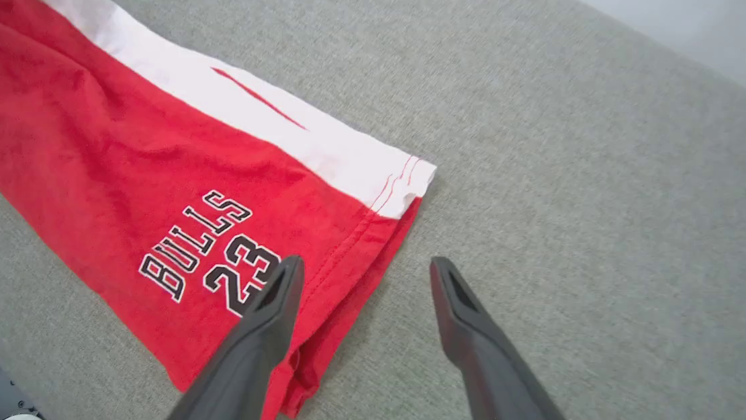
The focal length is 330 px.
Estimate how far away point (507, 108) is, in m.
0.22
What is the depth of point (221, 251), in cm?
17.8
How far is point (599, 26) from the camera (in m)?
0.27
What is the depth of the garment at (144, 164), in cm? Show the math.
Actual span: about 15.7 cm
Opposite edges: (84, 281), (202, 53)
Span in pixels = sqrt((202 - 84)^2 + (281 - 53)^2) = 257 px
Depth = focal length * actual span / span in pixels = 330 * 15.7 / 257 = 20.2 cm
